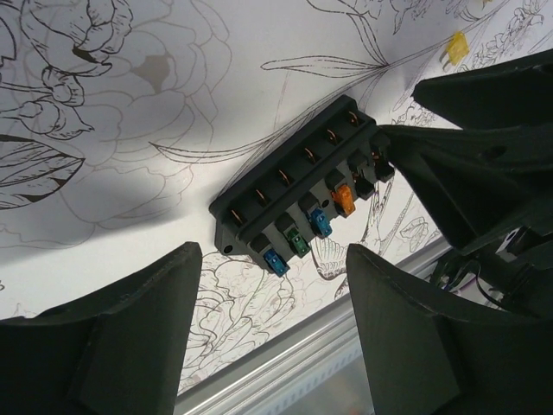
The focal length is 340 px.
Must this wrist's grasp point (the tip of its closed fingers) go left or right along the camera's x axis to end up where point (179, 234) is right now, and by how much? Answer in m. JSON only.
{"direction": "left", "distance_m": 0.042}

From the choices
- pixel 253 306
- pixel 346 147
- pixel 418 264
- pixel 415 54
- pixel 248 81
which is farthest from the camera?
pixel 418 264

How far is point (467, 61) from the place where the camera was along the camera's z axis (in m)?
0.23

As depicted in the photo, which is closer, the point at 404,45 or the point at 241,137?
the point at 241,137

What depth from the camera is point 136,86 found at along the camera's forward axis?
0.388 ft

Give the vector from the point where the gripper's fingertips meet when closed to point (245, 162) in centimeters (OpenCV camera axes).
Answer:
(-0.9, -4.1, 1.5)

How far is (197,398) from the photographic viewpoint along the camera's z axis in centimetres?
26.9

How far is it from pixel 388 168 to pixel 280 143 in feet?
0.20

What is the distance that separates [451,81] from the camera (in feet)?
0.58

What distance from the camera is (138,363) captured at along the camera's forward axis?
8.3 cm

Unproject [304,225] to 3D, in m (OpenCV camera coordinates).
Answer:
(0.014, 0.008, 0.171)

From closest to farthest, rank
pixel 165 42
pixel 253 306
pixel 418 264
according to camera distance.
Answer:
1. pixel 165 42
2. pixel 253 306
3. pixel 418 264

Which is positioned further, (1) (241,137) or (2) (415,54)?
(2) (415,54)

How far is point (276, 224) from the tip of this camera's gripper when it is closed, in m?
0.02

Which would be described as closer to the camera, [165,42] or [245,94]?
[165,42]

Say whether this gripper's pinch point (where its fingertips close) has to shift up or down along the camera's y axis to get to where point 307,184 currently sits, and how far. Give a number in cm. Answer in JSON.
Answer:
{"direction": "up", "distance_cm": 3.0}

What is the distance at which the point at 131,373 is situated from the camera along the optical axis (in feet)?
0.26

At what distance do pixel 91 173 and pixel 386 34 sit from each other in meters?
0.15

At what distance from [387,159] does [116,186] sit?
0.437 ft

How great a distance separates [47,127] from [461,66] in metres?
0.24

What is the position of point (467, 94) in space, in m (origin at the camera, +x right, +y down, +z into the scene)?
(0.100, -0.060, 0.176)

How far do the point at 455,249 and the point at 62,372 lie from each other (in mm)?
172

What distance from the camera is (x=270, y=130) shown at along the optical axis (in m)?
0.16

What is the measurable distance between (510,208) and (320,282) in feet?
0.54

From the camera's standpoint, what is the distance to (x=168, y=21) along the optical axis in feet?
0.37

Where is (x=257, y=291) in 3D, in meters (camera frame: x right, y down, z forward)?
(-0.013, 0.057, 0.232)

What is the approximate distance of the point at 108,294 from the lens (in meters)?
0.09
